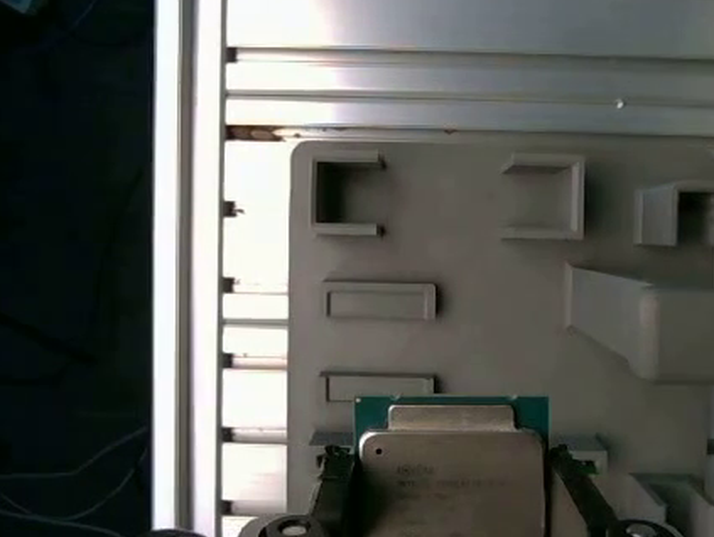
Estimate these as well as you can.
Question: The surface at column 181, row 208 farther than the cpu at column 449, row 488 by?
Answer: I'd say 20.6 cm.

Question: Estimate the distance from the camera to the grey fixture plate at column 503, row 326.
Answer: Estimated at 33.7 cm.

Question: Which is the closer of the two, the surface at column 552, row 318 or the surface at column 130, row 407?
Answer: Pretty sure it's the surface at column 552, row 318.

